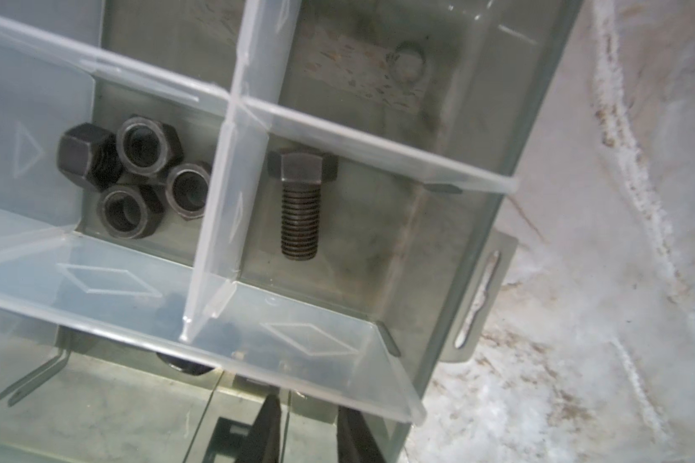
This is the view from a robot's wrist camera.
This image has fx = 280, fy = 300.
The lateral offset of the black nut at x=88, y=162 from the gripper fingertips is 7.8 cm to the left.
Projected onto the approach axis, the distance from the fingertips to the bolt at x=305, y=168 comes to 3.8 cm.
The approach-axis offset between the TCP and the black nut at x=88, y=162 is 4.3 cm.
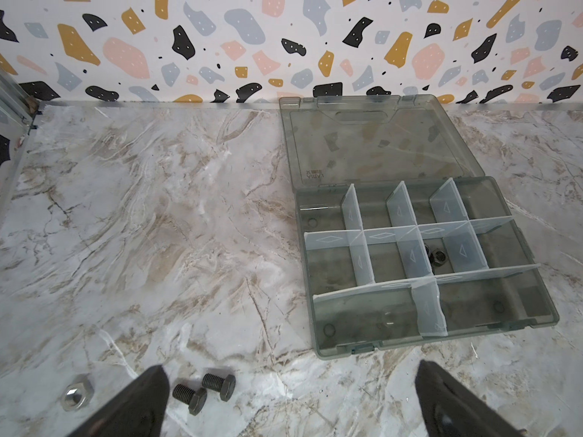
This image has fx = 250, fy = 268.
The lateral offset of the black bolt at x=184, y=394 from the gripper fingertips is 11.6 cm to the left.
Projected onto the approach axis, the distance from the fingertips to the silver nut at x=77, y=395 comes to 11.2 cm.
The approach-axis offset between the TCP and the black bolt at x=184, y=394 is 11.3 cm.
